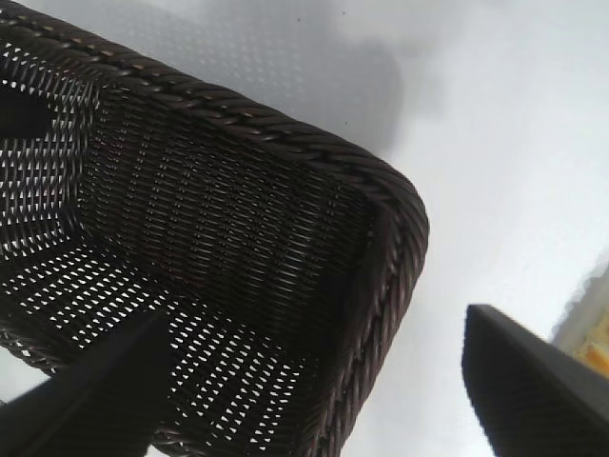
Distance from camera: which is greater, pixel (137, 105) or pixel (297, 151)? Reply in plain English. Pixel (137, 105) is further.
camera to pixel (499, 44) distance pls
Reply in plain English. Around 0.279 m.
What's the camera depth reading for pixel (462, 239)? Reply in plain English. About 0.289 m.
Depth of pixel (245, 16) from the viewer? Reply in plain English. Somewhere near 0.319 m.
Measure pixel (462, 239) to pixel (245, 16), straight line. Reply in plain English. Roughly 0.197 m in a straight line.
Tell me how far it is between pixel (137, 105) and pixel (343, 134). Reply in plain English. Estimated: 0.148 m.
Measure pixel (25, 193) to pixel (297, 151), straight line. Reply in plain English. They're about 0.224 m apart.
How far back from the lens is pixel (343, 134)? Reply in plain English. About 0.305 m.
